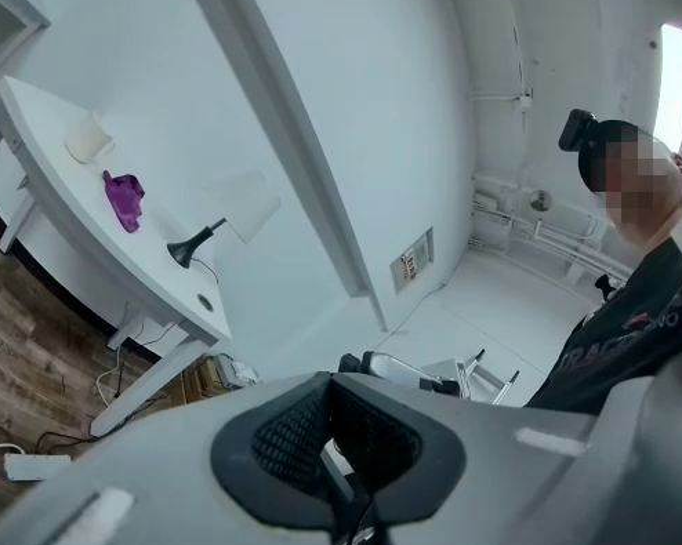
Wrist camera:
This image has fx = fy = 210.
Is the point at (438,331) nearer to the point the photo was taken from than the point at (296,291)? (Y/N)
N
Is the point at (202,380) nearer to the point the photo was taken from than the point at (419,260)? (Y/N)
Y
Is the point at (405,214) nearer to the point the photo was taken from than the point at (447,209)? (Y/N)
Y
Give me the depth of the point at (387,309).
1.82 m
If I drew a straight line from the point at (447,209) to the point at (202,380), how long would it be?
2.23 m
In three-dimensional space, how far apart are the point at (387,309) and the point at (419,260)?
0.53 m
